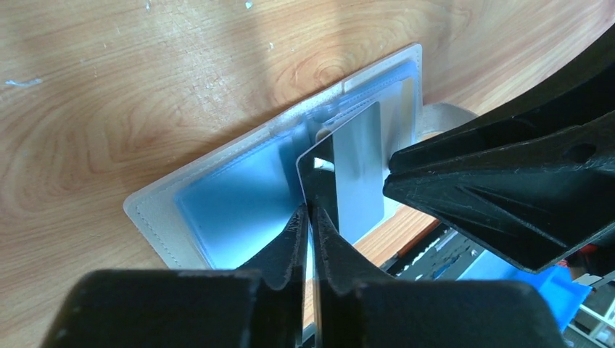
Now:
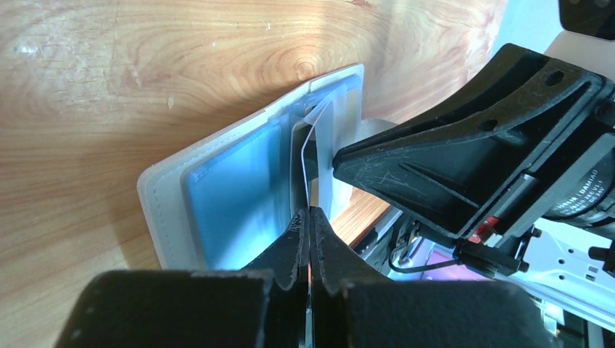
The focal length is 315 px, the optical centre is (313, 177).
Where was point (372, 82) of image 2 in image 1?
[435, 57]
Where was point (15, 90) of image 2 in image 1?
[36, 182]
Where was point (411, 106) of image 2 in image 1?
[506, 66]
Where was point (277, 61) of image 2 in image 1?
[290, 77]
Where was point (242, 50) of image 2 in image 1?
[243, 81]
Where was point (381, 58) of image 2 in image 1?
[446, 24]
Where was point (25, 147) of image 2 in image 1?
[58, 220]
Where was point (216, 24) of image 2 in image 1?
[206, 66]
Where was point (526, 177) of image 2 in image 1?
out of view
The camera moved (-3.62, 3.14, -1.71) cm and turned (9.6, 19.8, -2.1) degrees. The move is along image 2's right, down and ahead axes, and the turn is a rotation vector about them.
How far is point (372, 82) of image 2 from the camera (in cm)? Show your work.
In image 1: (435, 57)
Lens distortion: small
Without the rotation = (435, 57) rotated by (-9.6, -19.8, 2.1) degrees = (321, 123)
Shift in x = 321 − 372 = -51 px
Pixels from centre = 321 − 313 = 8 px
Depth = (focal length × move right − pixels from centre × move ahead) / shift = (315 × (-3.62) − 8 × (-1.71)) / (-51) = (-1140.3 − (-13.68)) / (-51) = -1126.62 / (-51) = 22.1 cm
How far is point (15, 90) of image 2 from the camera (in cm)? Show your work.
In image 1: (36, 182)
Lens distortion: small
Without the rotation = (36, 182) rotated by (-9.6, -19.8, 2.1) degrees = (-270, 235)
Shift in x = -270 − 15 = -285 px
Pixels from centre = -270 − 313 = -583 px
Depth = (focal length × move right − pixels from centre × move ahead) / shift = (315 × (-3.62) − (-583) × (-1.71)) / (-285) = (-1140.3 − 996.93) / (-285) = -2137.23 / (-285) = 7.5 cm
